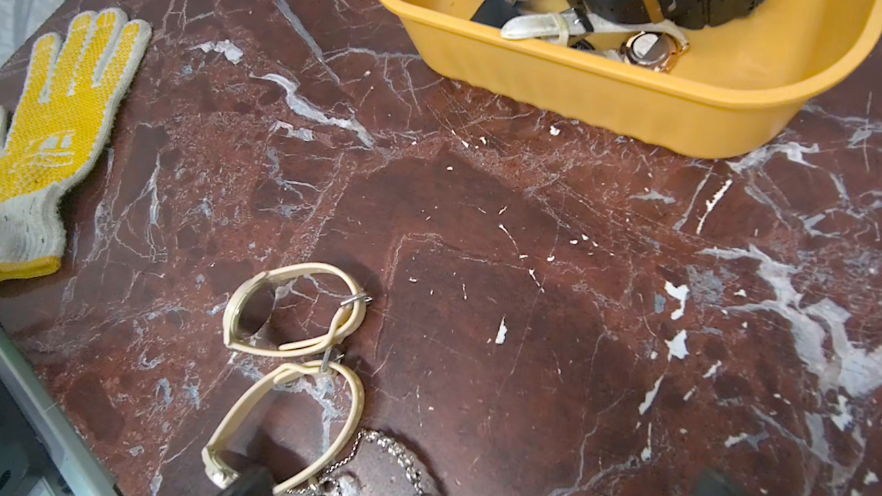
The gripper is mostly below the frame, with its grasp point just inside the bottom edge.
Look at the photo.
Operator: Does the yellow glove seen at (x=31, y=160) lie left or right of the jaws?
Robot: Left, that's it.
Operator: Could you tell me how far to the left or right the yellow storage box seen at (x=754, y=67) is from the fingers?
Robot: Probably 5.8 inches to the right.
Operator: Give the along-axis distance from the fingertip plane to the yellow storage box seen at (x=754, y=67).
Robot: Estimated 7.6 inches.
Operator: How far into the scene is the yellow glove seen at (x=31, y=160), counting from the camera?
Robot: Approximately 13.3 inches.
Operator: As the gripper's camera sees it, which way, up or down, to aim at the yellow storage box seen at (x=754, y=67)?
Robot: Up from the camera's view.
